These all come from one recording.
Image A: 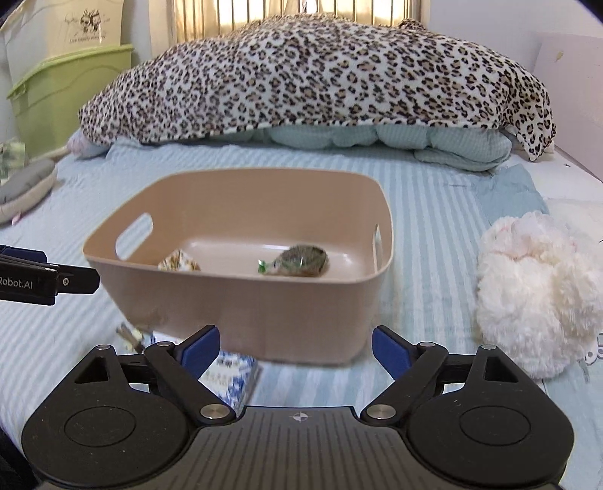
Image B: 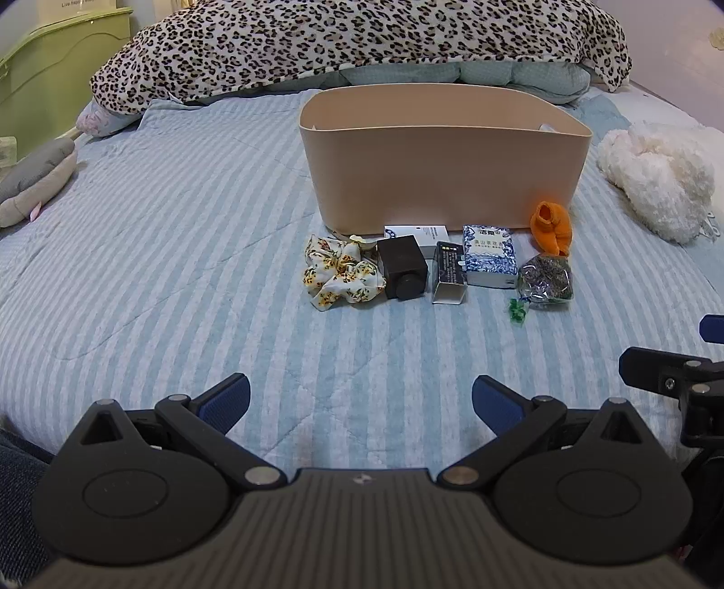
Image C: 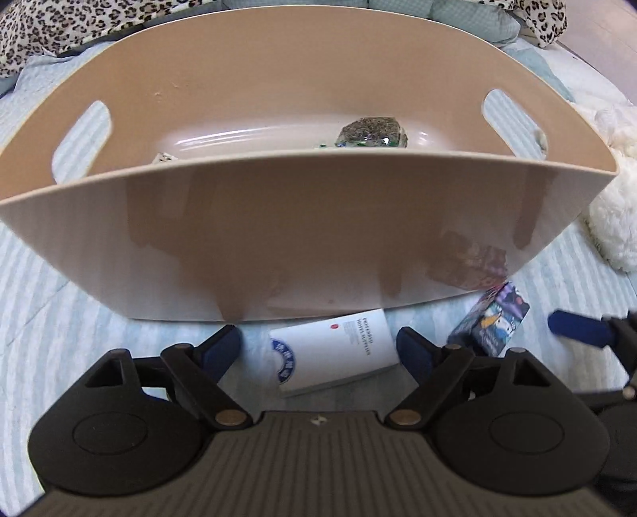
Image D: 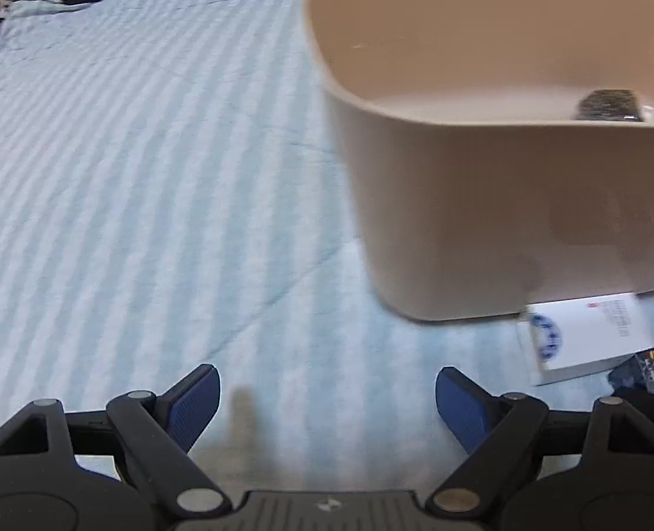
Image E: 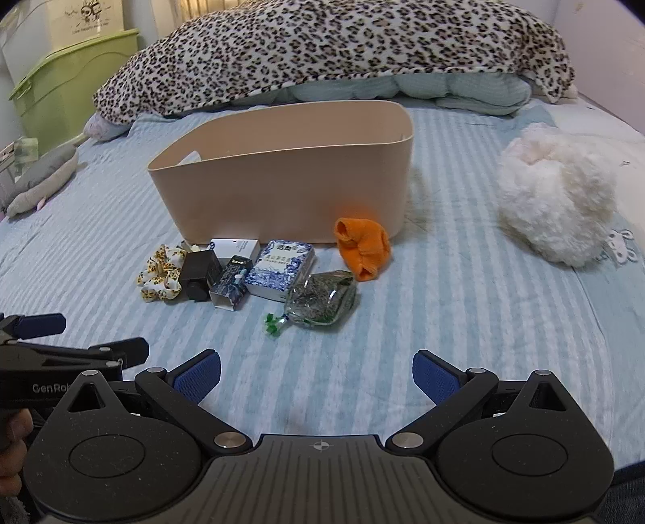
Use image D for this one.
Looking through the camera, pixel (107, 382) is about 18.4 cm away.
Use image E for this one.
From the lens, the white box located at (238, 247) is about 31.4 cm away.
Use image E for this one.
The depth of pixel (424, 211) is 35.0 cm.
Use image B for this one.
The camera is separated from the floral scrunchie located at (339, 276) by 25.9 cm.
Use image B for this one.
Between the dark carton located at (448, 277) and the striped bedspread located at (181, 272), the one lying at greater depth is the striped bedspread.
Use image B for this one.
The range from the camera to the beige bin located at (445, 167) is 26.5 cm.
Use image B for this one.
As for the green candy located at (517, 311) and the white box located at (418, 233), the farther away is the white box.
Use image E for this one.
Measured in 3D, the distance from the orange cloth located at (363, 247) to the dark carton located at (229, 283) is 12.9 cm.
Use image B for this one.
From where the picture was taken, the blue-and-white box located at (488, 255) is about 27.3 cm away.
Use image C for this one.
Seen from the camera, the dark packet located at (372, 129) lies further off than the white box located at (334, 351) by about 8.2 cm.
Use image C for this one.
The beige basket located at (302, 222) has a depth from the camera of 7.5 cm.
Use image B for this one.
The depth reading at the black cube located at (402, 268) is 25.7 cm.
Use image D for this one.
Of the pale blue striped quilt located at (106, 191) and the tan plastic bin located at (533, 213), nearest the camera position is the tan plastic bin.
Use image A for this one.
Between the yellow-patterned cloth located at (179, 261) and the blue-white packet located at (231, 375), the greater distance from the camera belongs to the yellow-patterned cloth.
